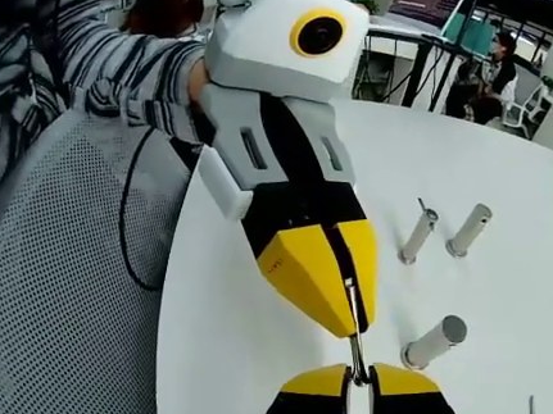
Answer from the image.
<question>Who's closer to the camera, point (x=450, y=246) or point (x=457, y=403)? Return JSON.</question>
<answer>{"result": "point (x=457, y=403)"}</answer>
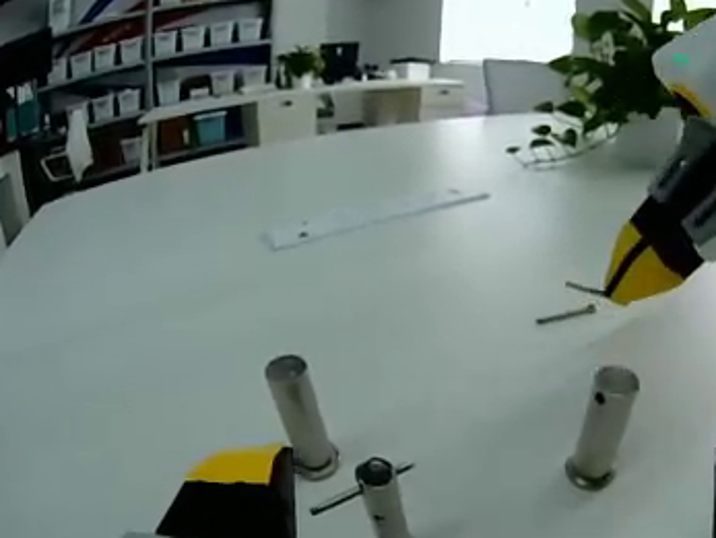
<question>Who's closer to the camera, point (x=341, y=281) or point (x=217, y=256)? Return JSON.</question>
<answer>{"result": "point (x=341, y=281)"}</answer>
